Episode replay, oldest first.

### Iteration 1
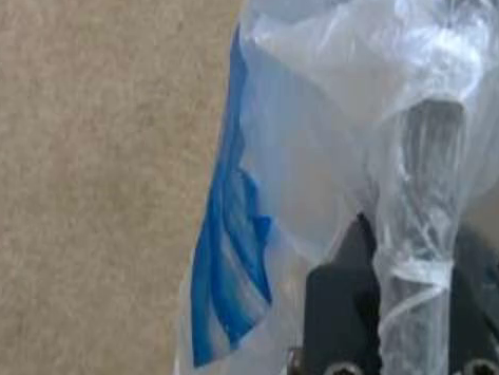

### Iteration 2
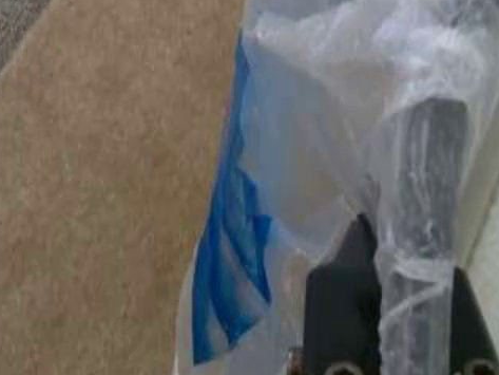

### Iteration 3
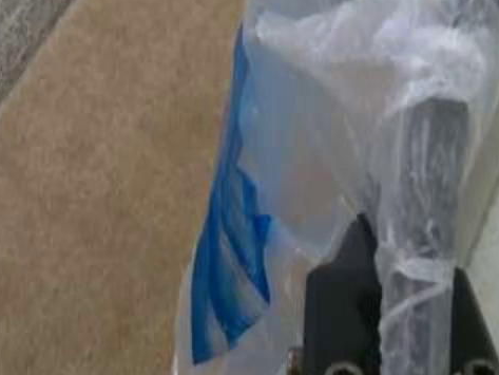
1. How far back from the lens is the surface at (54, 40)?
About 22.2 inches.
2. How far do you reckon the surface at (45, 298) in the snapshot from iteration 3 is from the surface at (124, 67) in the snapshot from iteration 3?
Close to 7.8 inches.
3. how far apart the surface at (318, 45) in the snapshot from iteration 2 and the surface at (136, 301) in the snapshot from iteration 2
My estimate is 11.4 inches.
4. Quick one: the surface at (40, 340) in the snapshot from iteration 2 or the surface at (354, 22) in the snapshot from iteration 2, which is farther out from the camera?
It would be the surface at (40, 340) in the snapshot from iteration 2.
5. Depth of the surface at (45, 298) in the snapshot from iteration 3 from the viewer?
The camera is 17.4 inches from the surface at (45, 298) in the snapshot from iteration 3.
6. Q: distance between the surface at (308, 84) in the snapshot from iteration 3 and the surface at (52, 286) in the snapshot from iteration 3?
14.8 inches or so.
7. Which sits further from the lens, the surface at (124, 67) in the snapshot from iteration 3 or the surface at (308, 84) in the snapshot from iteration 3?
My answer is the surface at (124, 67) in the snapshot from iteration 3.
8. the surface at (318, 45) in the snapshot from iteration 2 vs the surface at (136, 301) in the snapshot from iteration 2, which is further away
The surface at (136, 301) in the snapshot from iteration 2, by depth.
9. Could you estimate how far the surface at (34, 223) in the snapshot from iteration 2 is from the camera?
The depth is 15.8 inches.
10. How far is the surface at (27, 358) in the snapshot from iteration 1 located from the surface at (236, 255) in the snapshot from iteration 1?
About 10.7 inches.
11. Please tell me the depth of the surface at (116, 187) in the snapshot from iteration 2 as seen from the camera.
I'd estimate 16.4 inches.
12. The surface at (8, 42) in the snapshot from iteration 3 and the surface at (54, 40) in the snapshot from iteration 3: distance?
My estimate is 1.6 inches.
